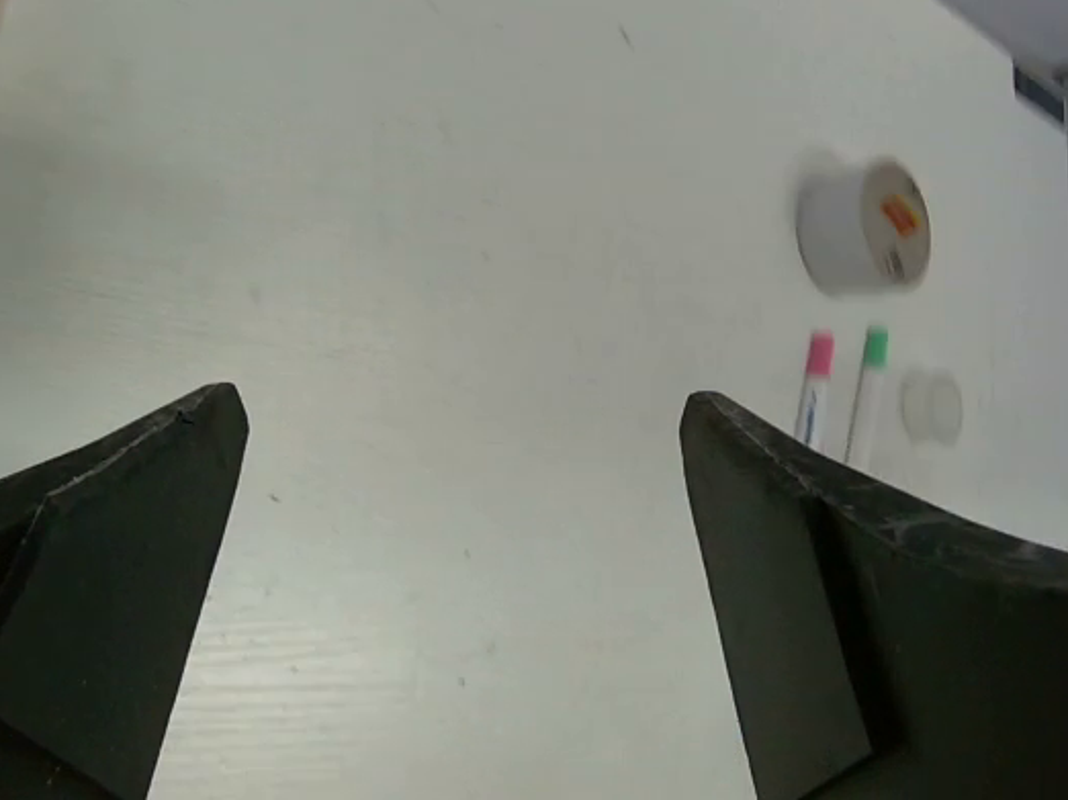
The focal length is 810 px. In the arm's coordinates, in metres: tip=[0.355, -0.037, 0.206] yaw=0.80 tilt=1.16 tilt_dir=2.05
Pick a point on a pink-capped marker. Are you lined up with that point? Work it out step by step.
Pink-capped marker: pixel (811, 422)
Where the gripper would land if lowered vertically: (189, 432)
Gap right in the picture ≈ 0.374 m
Gap up in the picture ≈ 0.012 m
Picture right, in the arm's axes = (cos(yaw), sin(yaw)) = (cos(0.80), sin(0.80)) = (0.697, 0.717)
Picture up, in the arm's axes = (-sin(yaw), cos(yaw)) = (-0.717, 0.697)
Move = gap right · picture right + gap up · picture up = 0.374 · (0.697, 0.717) + 0.012 · (-0.717, 0.697) = (0.252, 0.277) m
Goal = tip + move = (0.355, -0.037) + (0.252, 0.277) = (0.607, 0.240) m
Distance to move = √(0.252² + 0.277²) = 0.374 m
Lined up (within 0.02 m)? 0.374 ≥ 0.02, so no
